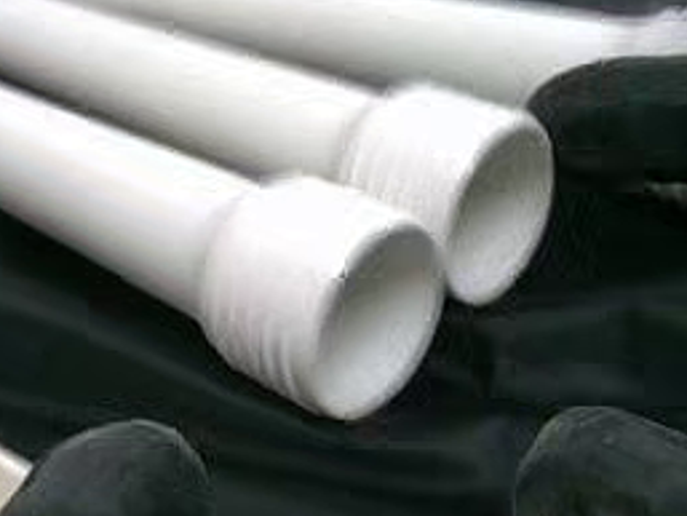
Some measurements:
If you stretched a string from the point at (228, 308) straight to the point at (493, 193), how long would it be? -> The 3D distance between the point at (228, 308) and the point at (493, 193) comes to 6.8 cm.
The point at (228, 308) closer than 50 cm to the lens? -> Yes.
Distance from camera: which is greater, the point at (399, 126) or the point at (156, 437)? -> Of the point at (399, 126) and the point at (156, 437), the more distant from the viewpoint is the point at (399, 126).
How far is the point at (121, 330) from where the picture was taken? -> The distance from the camera to the point at (121, 330) is 26.0 cm.
What distance is the point at (52, 145) from the camera at? -> The distance from the camera to the point at (52, 145) is 27.2 cm.
How far from the camera would you say the point at (12, 266) is? -> The image puts the point at (12, 266) at a depth of 28.8 cm.
Distance between the point at (52, 145) and the point at (121, 330) please -> The direct distance between the point at (52, 145) and the point at (121, 330) works out to 5.0 cm.
